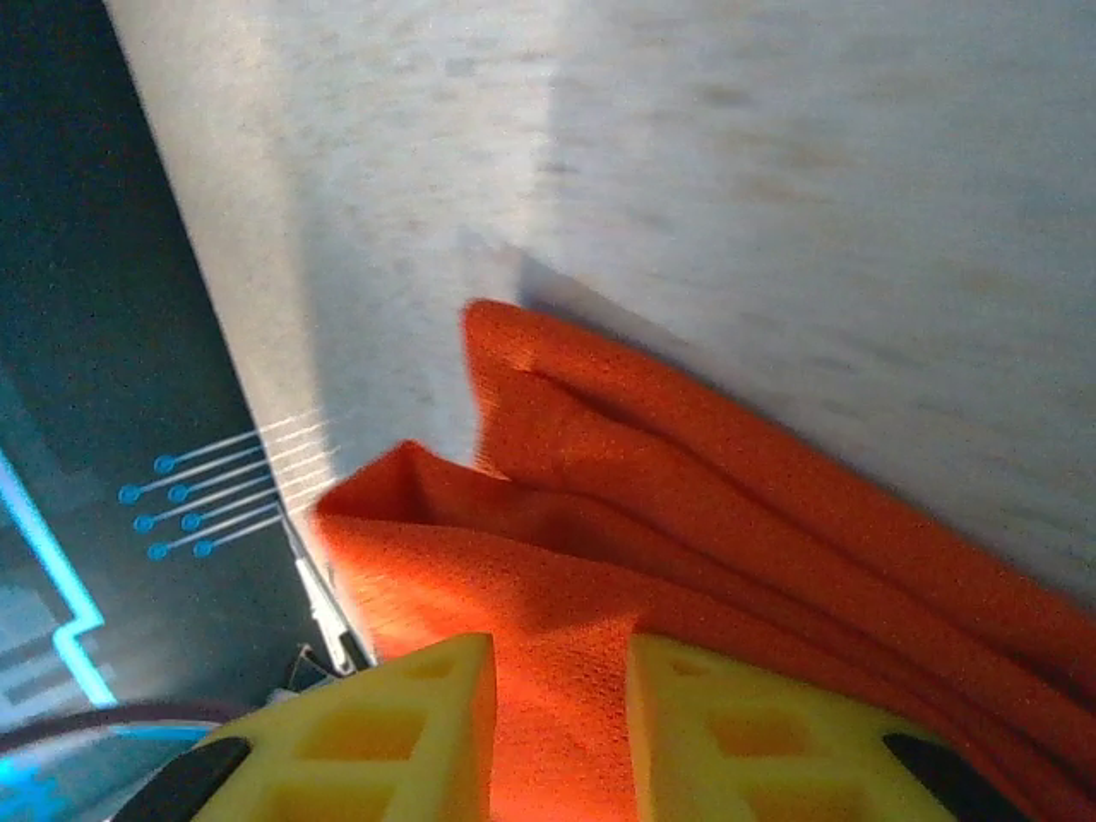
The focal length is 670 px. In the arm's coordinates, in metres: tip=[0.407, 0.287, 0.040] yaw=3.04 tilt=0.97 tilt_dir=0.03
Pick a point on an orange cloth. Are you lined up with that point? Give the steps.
Orange cloth: at (634, 504)
Spot straight below the gripper: (566, 663)
Gap right in the picture: about -0.005 m (measured in the arm's xy plane; from this camera angle, the point appears right of the landing spot)
Gap up in the picture: about 0.018 m
Picture right, in the arm's axes = (cos(yaw), sin(yaw)) = (cos(3.04), sin(3.04)) = (-0.995, 0.101)
Picture up, in the arm's axes = (-sin(yaw), cos(yaw)) = (-0.101, -0.995)
Move = gap right * picture right + gap up * picture up = -0.005 * (-0.995, 0.101) + 0.018 * (-0.101, -0.995) = (0.003, -0.018) m
Target = tip + move = (0.407, 0.287) + (0.003, -0.018) = (0.410, 0.269) m
Distance to move = sqrt(0.003^2 + (-0.018)^2) = 0.018 m
Lined up (within 0.02 m)? 0.018 < 0.02, so yes
